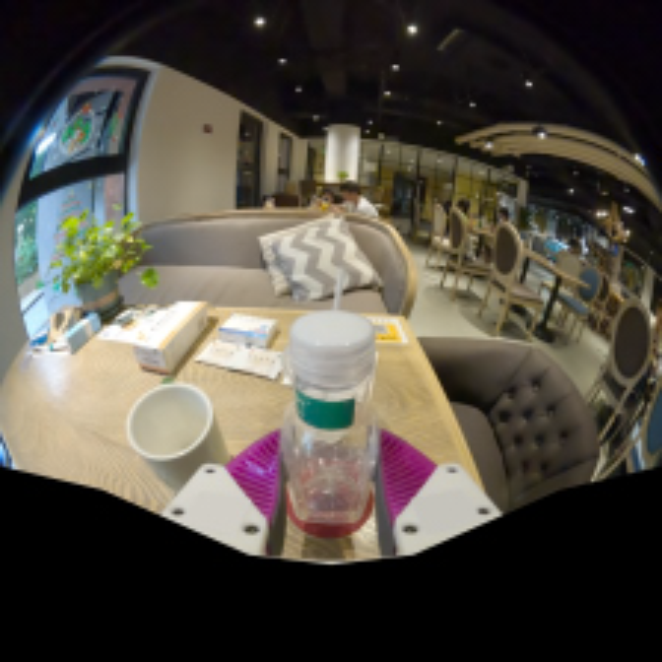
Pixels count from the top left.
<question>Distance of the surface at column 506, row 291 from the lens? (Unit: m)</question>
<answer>1.787 m</answer>
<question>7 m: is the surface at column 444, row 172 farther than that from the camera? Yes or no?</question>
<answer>no</answer>
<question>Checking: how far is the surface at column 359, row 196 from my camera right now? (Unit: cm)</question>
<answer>252.2 cm</answer>
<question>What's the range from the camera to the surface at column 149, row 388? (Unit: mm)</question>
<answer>315 mm</answer>
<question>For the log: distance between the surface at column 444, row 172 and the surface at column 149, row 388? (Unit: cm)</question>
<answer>667.3 cm</answer>
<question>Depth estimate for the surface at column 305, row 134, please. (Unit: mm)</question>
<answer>4604 mm</answer>
